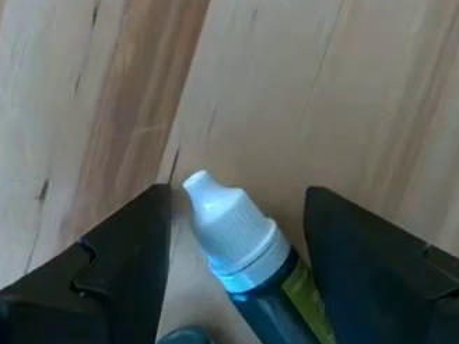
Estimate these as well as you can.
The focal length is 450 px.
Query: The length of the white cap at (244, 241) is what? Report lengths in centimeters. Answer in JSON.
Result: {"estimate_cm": 2.8}
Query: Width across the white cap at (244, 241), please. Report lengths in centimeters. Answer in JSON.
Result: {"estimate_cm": 1.5}
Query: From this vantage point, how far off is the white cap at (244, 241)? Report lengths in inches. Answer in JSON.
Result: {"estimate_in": 3.8}
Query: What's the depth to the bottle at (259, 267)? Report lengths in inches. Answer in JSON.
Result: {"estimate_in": 3.8}
